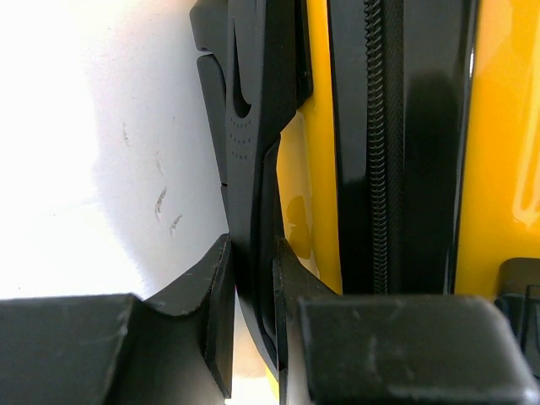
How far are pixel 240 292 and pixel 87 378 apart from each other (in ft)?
0.32

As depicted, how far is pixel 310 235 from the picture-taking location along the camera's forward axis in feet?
0.40

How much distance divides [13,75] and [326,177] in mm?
125

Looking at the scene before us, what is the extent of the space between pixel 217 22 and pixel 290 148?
70 mm

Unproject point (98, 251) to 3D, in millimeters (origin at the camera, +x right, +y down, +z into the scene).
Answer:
(-86, 24, 161)

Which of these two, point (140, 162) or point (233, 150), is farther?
point (140, 162)

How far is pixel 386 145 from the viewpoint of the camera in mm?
92

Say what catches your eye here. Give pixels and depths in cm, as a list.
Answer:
- black side handle (253, 126): 9.7 cm
- yellow shell (498, 126): 7.5 cm

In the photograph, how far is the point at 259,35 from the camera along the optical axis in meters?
0.09

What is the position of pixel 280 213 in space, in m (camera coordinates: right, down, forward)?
(0.003, 0.004, 0.127)

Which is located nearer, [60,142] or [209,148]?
[60,142]

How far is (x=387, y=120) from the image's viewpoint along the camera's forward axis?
0.295 ft

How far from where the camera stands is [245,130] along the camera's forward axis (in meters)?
0.10

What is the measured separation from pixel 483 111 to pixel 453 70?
0.01 m

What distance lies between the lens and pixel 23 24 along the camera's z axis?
0.408ft

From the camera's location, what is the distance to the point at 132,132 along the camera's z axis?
161 millimetres

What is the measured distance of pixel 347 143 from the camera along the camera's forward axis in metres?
0.10
